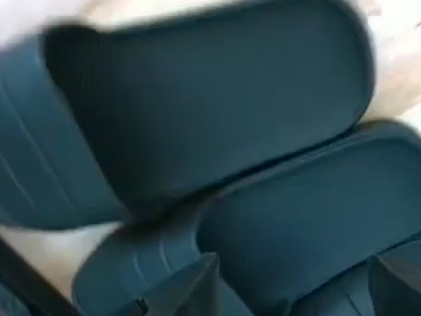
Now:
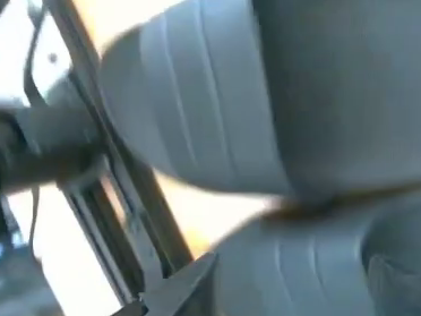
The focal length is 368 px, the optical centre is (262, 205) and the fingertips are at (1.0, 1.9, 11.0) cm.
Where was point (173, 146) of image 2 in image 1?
[10, 201]
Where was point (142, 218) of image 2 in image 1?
out of view
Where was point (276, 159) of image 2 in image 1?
[110, 193]
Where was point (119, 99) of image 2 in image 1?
out of view
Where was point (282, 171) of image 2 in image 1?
[117, 200]
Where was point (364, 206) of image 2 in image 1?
[192, 207]
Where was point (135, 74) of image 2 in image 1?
out of view
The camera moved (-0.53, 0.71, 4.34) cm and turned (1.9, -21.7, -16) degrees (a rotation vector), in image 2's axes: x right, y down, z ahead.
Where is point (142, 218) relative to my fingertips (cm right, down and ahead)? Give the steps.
In image 1: out of view, so can't triangulate
Depth: about 24.3 cm
Right of the camera = (x - centre x) * depth / focal length = (142 - 262) * 24.3 / 368 = -7.9 cm
Down from the camera = (y - centre y) * depth / focal length = (218 - 205) * 24.3 / 368 = 0.9 cm
Offset = (right, down, depth) - fingertips = (-7.9, 0.9, 24.3) - (1.0, 1.9, 11.0) = (-8.9, -1.0, 13.3) cm
Between the fingers? no
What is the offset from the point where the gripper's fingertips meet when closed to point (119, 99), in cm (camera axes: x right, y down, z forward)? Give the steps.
In image 1: out of view, so can't triangulate
Depth: about 20.3 cm
Right of the camera = (x - centre x) * depth / focal length = (119 - 262) * 20.3 / 368 = -7.9 cm
Down from the camera = (y - centre y) * depth / focal length = (99 - 205) * 20.3 / 368 = -5.8 cm
Offset = (right, down, depth) - fingertips = (-7.9, -5.8, 20.3) - (1.0, 1.9, 11.0) = (-8.9, -7.7, 9.3) cm
Between the fingers? no
